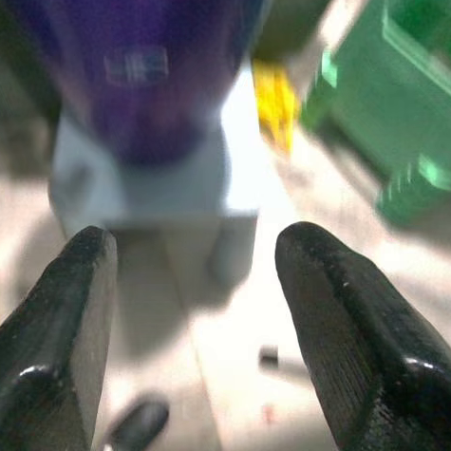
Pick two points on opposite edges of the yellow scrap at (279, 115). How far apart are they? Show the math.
Physical size ≈ 21.1 cm
Endpoints: (273, 64), (284, 154)
Size in pixels = sqrt((284 - 273)^2 + (154 - 64)^2) = 91 px
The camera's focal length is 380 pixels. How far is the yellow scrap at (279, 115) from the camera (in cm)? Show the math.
Distance from the camera = focal length * physical size / size in pixels = 380 * 21.1 / 91 = 88.1 cm
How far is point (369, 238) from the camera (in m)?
0.758
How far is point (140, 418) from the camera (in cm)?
62.3
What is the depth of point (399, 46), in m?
0.578
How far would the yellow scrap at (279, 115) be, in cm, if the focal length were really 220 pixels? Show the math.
Distance from the camera = focal length * physical size / size in pixels = 220 * 21.1 / 91 = 51.0 cm
